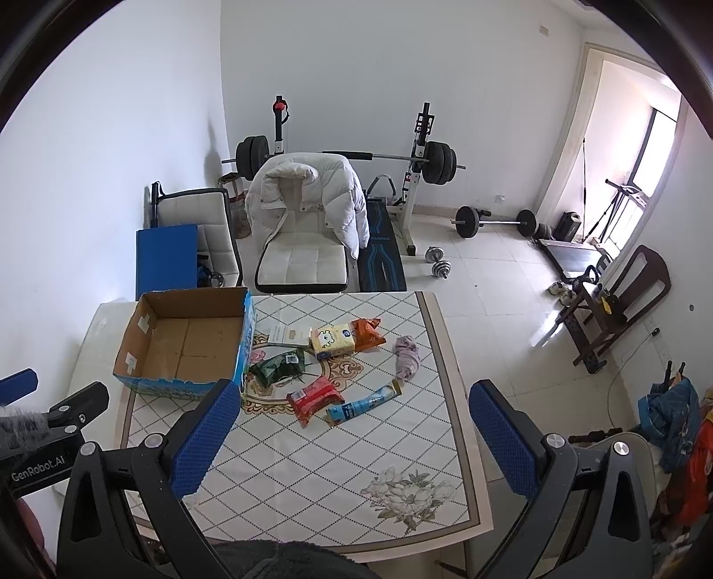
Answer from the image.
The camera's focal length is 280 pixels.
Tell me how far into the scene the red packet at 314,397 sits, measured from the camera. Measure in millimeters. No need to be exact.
535 millimetres
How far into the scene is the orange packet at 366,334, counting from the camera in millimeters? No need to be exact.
632 millimetres
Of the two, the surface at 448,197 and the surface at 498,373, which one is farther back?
The surface at 448,197
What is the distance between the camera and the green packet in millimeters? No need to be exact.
565 millimetres
